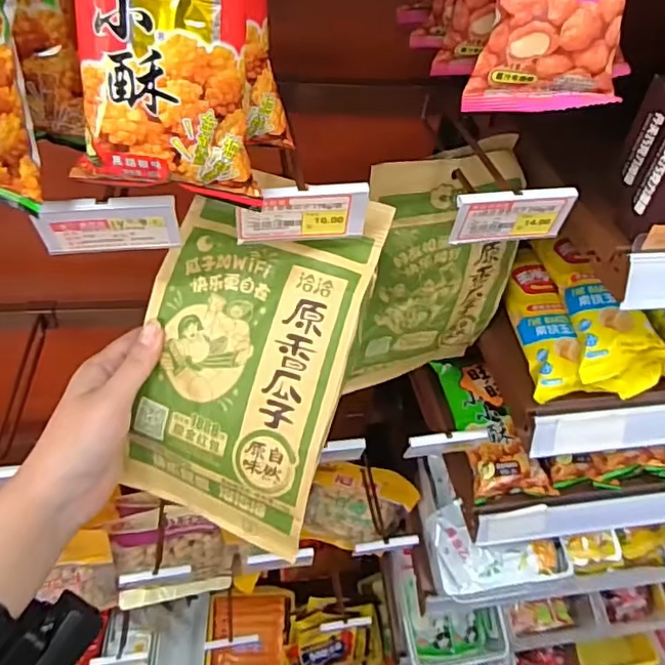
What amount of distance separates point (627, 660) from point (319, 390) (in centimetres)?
131.6

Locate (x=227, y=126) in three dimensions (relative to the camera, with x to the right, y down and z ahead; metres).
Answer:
(-0.053, -0.106, 0.277)

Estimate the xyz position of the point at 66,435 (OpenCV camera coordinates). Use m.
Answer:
(-0.172, 0.062, 0.390)

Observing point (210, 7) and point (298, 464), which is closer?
point (210, 7)

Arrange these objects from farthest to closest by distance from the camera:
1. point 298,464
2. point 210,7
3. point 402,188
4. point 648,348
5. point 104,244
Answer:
point 648,348, point 402,188, point 298,464, point 104,244, point 210,7

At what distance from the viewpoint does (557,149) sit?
18.88 inches

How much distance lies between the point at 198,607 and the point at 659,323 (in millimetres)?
1085

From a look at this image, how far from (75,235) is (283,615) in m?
1.124

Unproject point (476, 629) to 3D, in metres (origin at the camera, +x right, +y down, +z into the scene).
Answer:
(0.235, 0.465, 1.037)

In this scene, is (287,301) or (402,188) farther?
(402,188)

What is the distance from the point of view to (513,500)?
0.700 metres

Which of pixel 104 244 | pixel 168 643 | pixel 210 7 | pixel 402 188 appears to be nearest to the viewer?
pixel 210 7

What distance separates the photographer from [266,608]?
128.9 cm

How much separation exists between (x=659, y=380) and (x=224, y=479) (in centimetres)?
41.8

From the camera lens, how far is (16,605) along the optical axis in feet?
1.270

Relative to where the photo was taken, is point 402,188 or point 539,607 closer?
point 402,188

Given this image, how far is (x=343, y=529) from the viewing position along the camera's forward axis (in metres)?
1.013

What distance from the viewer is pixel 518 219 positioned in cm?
38.9

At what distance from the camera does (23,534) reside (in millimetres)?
376

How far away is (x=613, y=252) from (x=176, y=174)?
309 millimetres

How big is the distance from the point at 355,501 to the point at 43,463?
63.7 centimetres

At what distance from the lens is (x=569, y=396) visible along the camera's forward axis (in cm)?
55.1

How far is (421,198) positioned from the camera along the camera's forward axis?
0.472m
